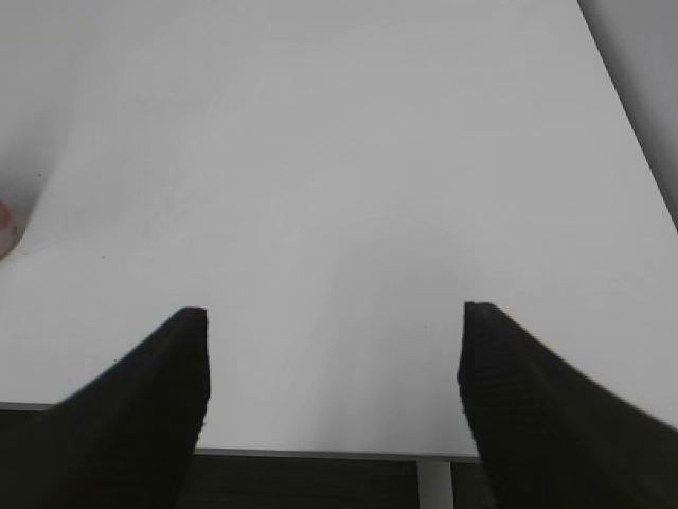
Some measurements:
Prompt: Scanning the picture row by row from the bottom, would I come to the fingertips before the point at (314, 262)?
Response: Yes.

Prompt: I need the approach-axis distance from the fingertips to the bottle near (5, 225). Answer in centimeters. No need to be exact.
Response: I'd say 29 centimeters.

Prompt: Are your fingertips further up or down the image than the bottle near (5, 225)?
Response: The fingertips are further down in the image.

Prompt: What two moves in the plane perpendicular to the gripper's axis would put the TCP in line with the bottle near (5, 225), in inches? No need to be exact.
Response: Shift 10 inches to the left and 4 inches down.

